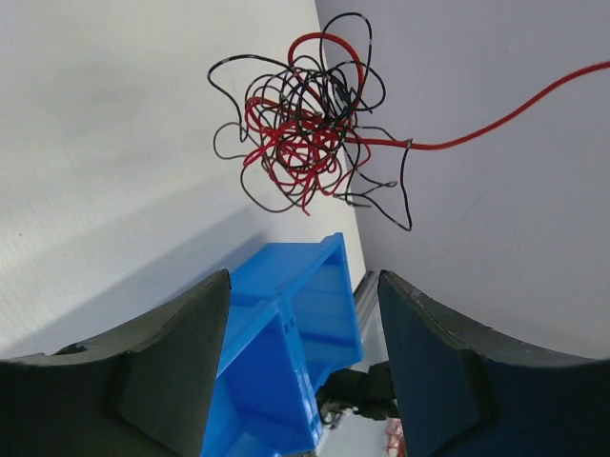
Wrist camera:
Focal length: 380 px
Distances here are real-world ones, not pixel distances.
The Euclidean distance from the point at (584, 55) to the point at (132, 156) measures 647 mm.
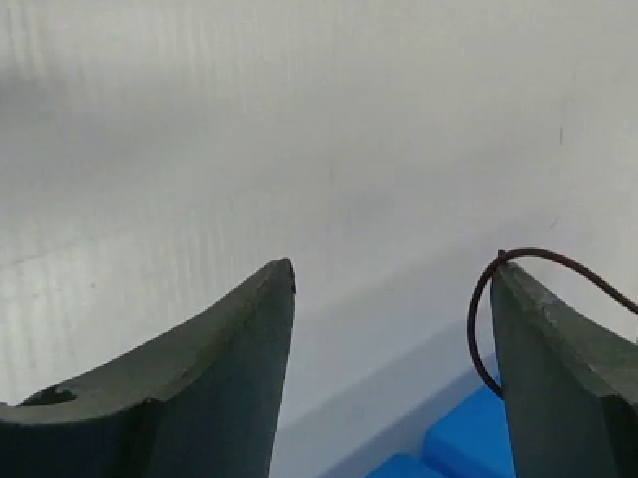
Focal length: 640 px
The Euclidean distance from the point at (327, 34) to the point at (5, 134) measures 117 mm.
